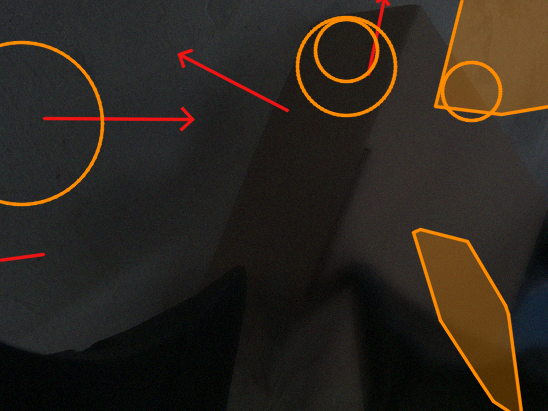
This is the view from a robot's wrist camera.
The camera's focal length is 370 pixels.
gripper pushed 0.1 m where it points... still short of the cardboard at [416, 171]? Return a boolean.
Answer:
False
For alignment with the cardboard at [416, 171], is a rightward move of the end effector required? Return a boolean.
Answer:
True
